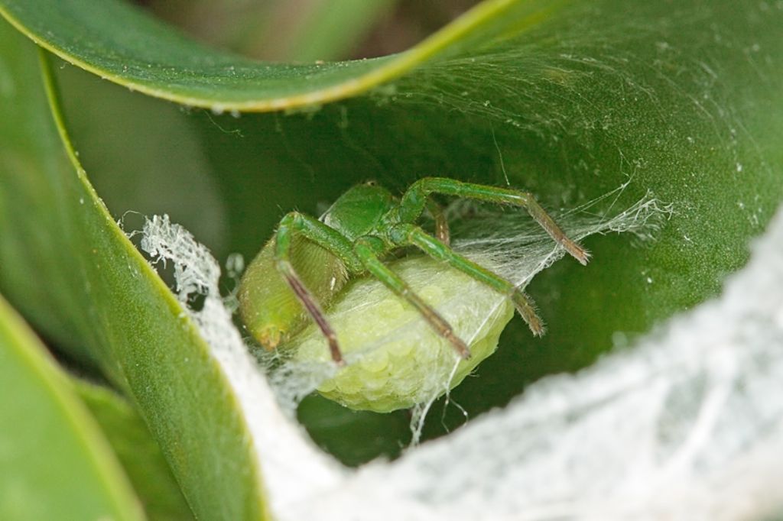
How far away does the green spider at (363, 250) sit from the point where this was shot in millimeters?
Answer:
89
